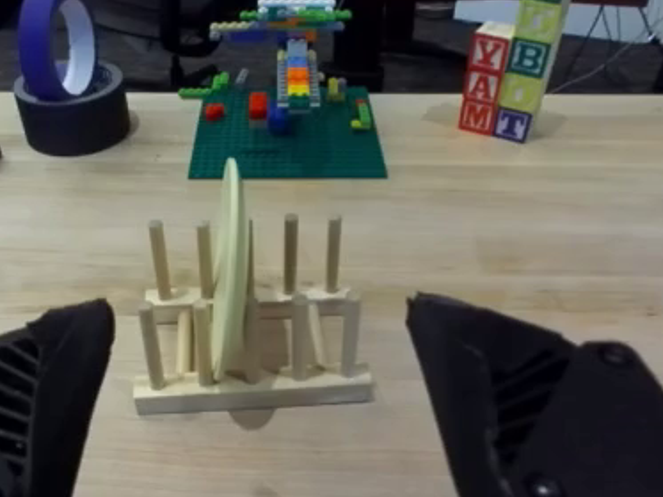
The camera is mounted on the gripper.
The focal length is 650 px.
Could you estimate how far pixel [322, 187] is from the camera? approx. 51.6 cm
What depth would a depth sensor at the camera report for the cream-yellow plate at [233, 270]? approx. 28.0 cm
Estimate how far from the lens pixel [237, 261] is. approx. 28.2 cm
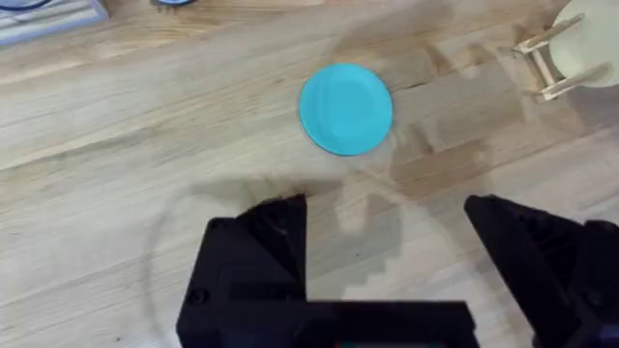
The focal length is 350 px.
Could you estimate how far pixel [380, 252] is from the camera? approx. 42.3 cm
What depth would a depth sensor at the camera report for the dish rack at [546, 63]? approx. 47.0 cm
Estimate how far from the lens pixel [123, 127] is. approx. 40.1 cm
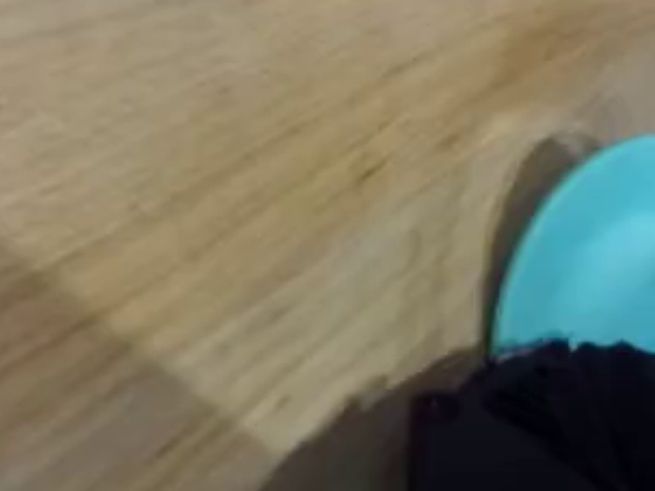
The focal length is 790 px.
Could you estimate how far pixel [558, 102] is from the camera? approx. 22.5 cm
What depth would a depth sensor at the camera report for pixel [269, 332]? approx. 13.9 cm
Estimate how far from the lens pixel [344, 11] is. approx. 15.5 cm
